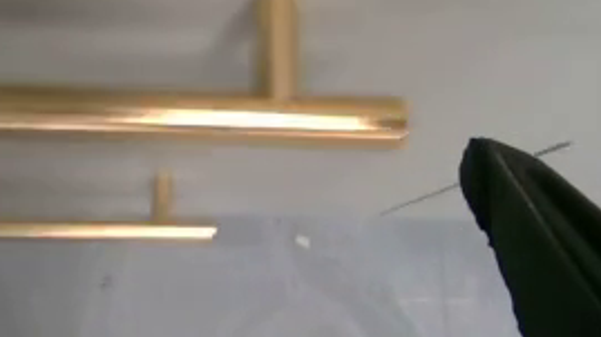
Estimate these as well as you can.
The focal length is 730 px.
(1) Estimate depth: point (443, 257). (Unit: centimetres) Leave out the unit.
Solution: 58.9
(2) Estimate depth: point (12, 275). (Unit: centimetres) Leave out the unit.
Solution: 49.4
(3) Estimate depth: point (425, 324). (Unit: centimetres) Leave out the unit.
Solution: 58.1
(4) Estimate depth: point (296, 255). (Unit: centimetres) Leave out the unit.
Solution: 55.6
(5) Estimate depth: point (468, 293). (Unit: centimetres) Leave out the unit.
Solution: 59.2
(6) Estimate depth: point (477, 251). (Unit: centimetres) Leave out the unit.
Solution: 60.0
